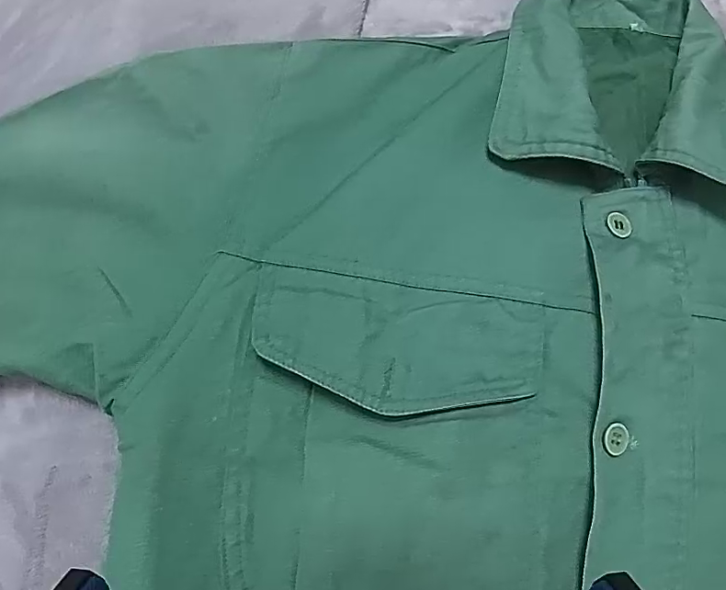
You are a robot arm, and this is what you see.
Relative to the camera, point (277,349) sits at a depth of 24 cm.
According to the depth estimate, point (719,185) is 28 cm from the camera.
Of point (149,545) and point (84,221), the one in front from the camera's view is point (149,545).
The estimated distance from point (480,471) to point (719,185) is 22 cm.
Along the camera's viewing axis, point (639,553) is 21 cm out.
